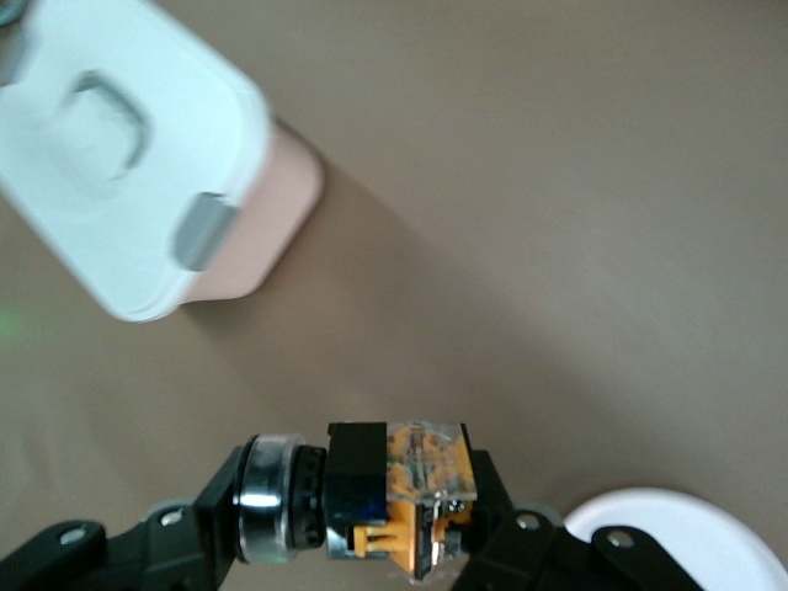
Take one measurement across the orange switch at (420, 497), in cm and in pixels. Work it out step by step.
Physical size ≈ 4.5 cm
Endpoints: (399, 565), (445, 423)
Size in the image = √((445 - 399)² + (565 - 423)²) = 149 px
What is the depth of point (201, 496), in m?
0.125
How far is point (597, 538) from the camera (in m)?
0.104
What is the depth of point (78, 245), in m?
0.424
